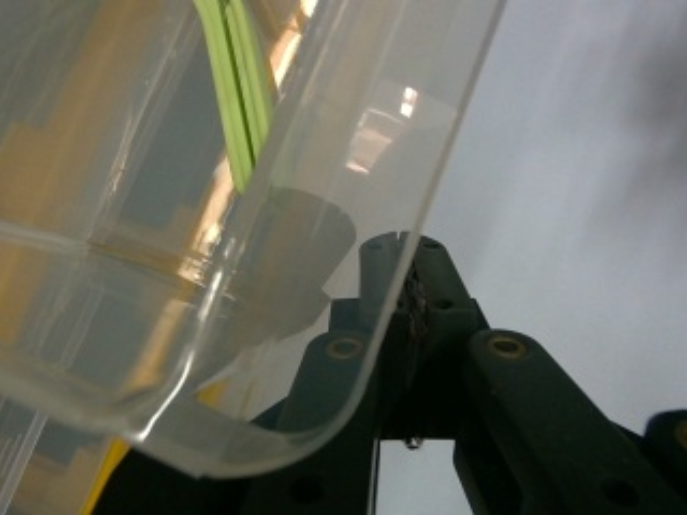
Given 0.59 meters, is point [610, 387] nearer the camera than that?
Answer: Yes.
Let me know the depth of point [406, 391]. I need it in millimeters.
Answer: 81 millimeters.
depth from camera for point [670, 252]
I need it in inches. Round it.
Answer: 12 inches.
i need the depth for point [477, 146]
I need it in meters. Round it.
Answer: 0.33 meters.
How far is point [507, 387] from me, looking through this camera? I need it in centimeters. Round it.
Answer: 6 centimeters.
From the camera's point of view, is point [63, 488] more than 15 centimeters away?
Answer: Yes.
